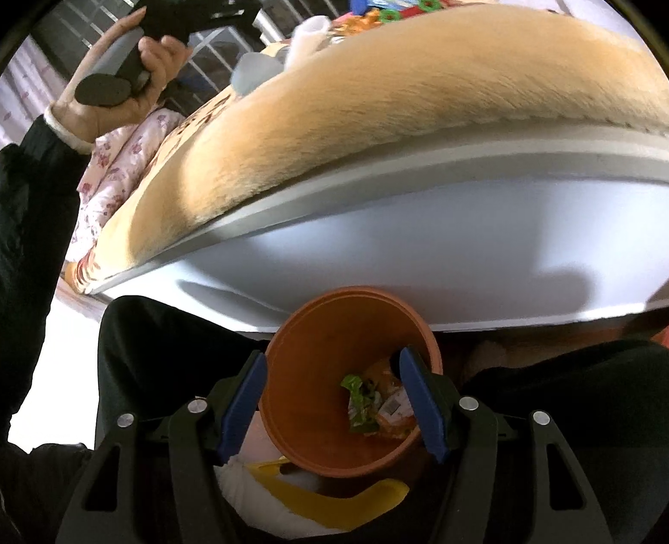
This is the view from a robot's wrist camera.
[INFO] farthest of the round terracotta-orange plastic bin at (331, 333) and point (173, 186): The round terracotta-orange plastic bin at (331, 333)
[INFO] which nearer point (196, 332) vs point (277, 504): Point (277, 504)
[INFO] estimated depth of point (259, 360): 10.4 centimeters
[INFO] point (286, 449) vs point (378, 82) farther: Point (286, 449)
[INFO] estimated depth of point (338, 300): 35.2 centimeters
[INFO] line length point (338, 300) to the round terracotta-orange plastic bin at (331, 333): 8.3 centimeters
